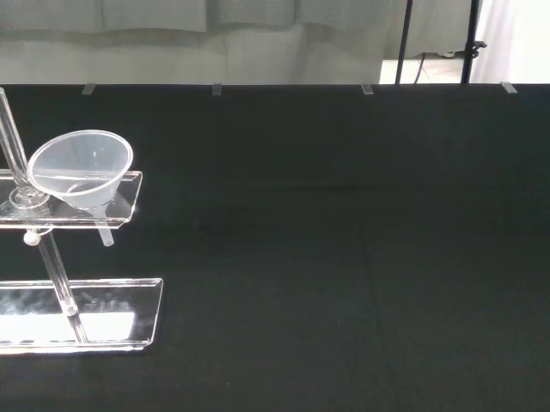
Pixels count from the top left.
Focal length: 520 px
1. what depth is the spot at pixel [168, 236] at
About 70.8cm.
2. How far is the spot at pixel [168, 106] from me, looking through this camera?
About 97.3cm.
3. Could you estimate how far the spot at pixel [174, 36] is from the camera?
About 120.1cm.
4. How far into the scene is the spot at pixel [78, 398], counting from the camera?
About 52.7cm.
